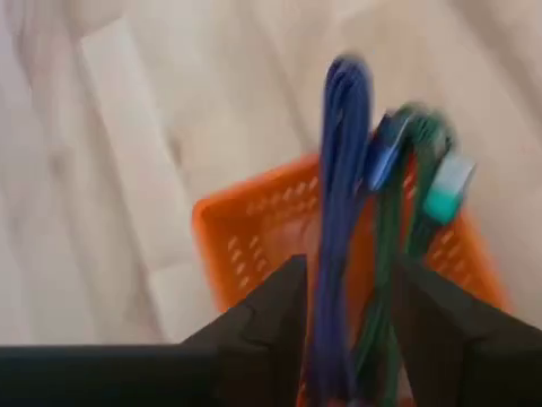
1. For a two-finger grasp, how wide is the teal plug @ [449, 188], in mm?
13 millimetres
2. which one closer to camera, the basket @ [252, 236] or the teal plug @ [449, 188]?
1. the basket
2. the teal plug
2
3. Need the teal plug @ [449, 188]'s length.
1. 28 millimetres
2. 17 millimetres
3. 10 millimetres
1
